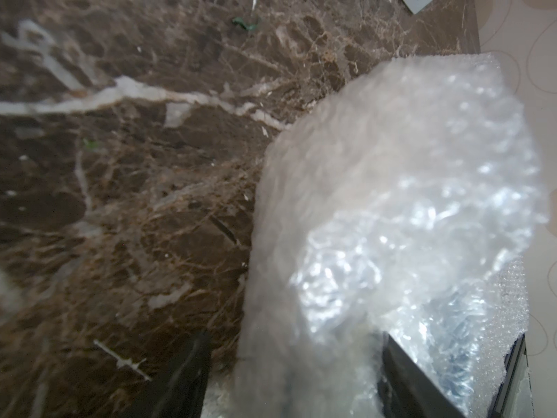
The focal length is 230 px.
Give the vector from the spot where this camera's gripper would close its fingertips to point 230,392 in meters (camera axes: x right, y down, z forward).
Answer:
(-0.025, 0.026, 0.010)

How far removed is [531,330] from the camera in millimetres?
432

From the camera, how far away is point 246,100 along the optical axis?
116mm

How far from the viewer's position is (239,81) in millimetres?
114

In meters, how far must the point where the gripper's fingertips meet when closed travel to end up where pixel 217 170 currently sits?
0.074

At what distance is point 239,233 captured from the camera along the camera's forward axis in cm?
11.1

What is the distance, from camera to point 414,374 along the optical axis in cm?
6.7

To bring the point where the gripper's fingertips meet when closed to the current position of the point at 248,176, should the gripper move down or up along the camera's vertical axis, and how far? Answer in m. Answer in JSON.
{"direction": "up", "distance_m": 0.065}

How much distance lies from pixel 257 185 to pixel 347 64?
0.363 feet

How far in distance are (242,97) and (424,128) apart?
8.4 centimetres

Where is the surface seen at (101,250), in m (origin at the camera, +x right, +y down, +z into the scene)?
(-0.060, 0.013, 0.082)

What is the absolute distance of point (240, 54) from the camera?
0.115 metres

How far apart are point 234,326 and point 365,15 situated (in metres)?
0.217

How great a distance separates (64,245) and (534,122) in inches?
22.78

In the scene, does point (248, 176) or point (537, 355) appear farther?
point (537, 355)

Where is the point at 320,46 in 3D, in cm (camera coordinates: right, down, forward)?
(2.6, -9.5, 14.6)

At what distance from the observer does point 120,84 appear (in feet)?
0.286

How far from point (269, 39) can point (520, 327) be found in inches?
21.42

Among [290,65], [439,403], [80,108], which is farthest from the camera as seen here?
[290,65]

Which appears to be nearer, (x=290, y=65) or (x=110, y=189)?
(x=110, y=189)

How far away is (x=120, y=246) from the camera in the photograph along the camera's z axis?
0.085m

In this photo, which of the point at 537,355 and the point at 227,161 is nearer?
the point at 227,161

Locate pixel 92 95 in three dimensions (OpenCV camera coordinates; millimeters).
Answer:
(-63, -36, 82)

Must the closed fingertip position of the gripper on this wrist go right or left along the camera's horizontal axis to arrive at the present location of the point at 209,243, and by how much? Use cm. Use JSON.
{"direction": "left", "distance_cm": 3.4}

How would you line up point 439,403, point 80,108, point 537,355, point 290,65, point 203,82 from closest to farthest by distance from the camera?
point 439,403 < point 80,108 < point 203,82 < point 290,65 < point 537,355

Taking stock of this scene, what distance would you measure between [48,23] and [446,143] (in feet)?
0.407

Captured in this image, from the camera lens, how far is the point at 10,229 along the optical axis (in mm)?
71
